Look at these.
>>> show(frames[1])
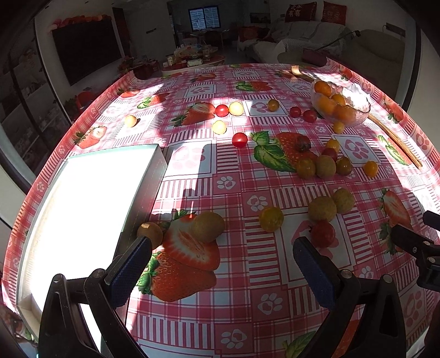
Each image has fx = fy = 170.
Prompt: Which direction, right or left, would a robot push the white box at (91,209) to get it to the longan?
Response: right

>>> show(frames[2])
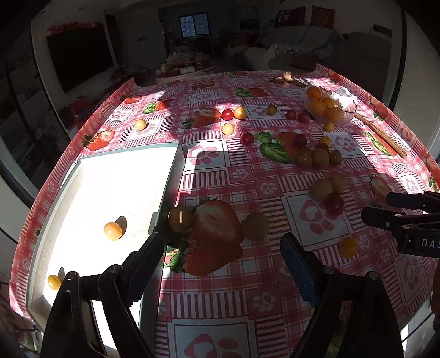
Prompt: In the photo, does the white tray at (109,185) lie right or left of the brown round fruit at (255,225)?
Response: left

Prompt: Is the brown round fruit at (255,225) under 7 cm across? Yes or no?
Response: yes

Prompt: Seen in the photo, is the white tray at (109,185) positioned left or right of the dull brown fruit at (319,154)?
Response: left

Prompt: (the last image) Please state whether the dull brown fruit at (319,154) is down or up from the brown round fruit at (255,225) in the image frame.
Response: up

